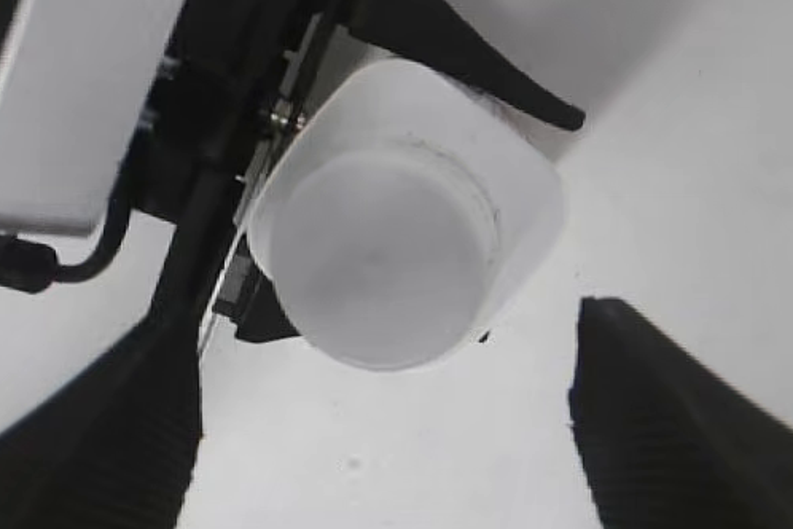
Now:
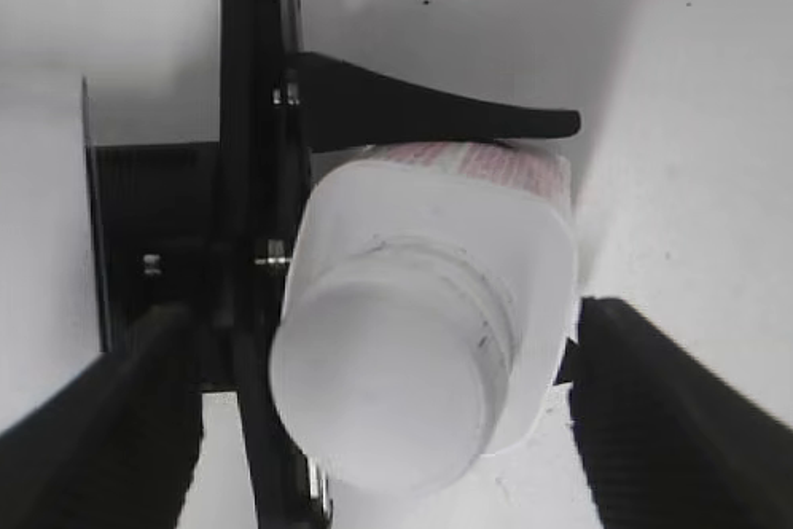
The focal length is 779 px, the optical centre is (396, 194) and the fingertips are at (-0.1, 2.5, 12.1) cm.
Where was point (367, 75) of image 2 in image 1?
out of view
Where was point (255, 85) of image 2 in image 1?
out of view
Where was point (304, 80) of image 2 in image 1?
out of view
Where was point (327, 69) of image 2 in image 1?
out of view
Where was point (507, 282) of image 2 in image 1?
[508, 227]
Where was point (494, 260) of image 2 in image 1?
[505, 203]
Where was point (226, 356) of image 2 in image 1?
[190, 185]
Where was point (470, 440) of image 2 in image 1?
[442, 343]
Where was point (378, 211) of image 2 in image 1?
[420, 114]
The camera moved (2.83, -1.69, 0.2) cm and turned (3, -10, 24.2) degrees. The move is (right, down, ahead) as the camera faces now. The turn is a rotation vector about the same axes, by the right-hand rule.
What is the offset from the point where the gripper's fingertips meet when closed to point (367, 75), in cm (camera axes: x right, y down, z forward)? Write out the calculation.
Match in image 1: out of view, so can't triangulate
Depth by eye: about 18.3 cm
Right of the camera = (x - centre x) * depth / focal length = (367 - 396) * 18.3 / 779 = -0.7 cm
Down from the camera = (y - centre y) * depth / focal length = (75 - 194) * 18.3 / 779 = -2.8 cm
Offset = (right, down, depth) - fingertips = (-0.7, -2.8, 18.3) - (-0.1, 2.5, 12.1) = (-0.6, -5.3, 6.2) cm
Between the fingers? no
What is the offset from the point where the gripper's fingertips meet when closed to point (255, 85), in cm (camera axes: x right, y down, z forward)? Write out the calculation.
Match in image 1: out of view, so can't triangulate
Depth by eye: about 19.0 cm
Right of the camera = (x - centre x) * depth / focal length = (255 - 396) * 19.0 / 779 = -3.4 cm
Down from the camera = (y - centre y) * depth / focal length = (85 - 194) * 19.0 / 779 = -2.7 cm
Offset = (right, down, depth) - fingertips = (-3.4, -2.7, 19.0) - (-0.1, 2.5, 12.1) = (-3.3, -5.2, 6.9) cm
Between the fingers? no
